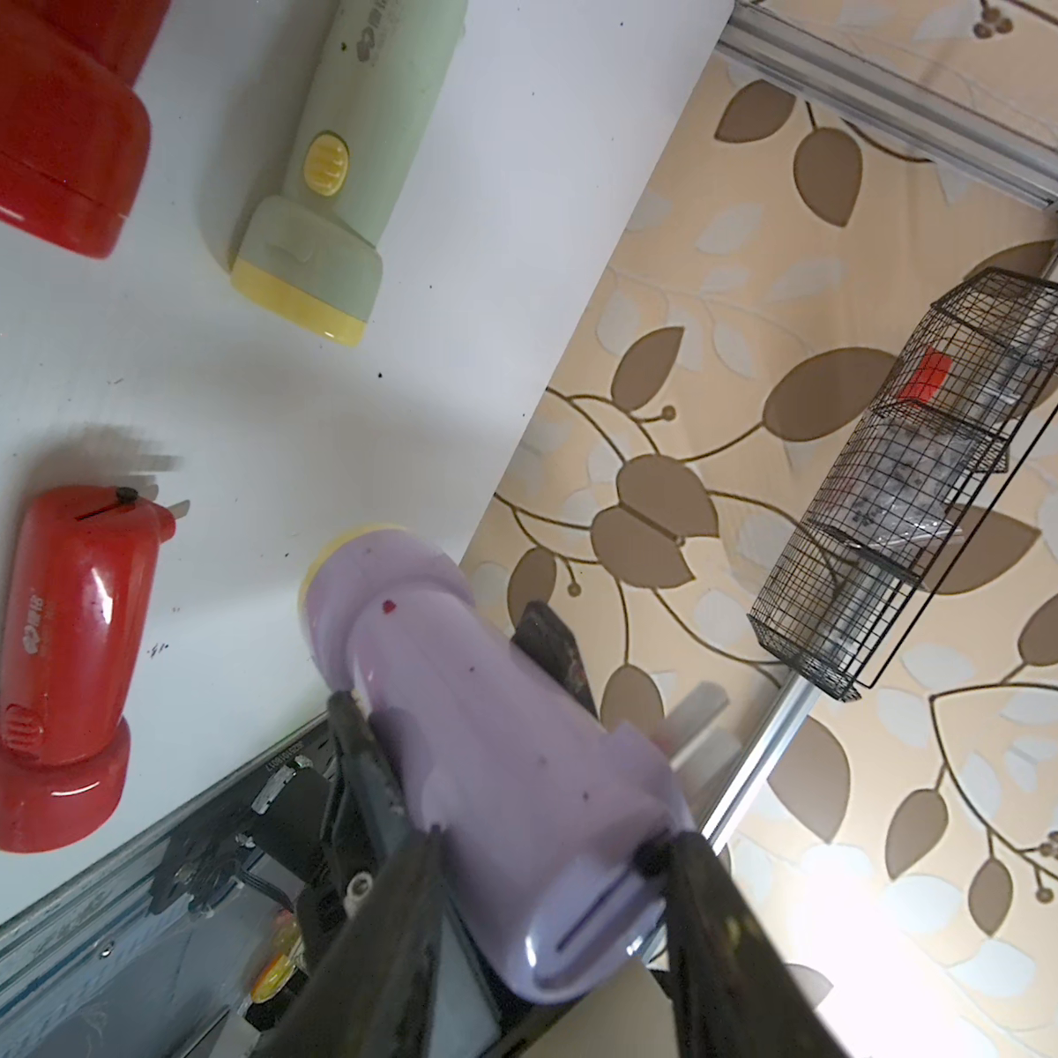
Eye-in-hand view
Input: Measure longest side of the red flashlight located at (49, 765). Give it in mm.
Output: 123 millimetres.
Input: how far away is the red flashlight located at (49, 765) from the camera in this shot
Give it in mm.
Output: 202 millimetres.
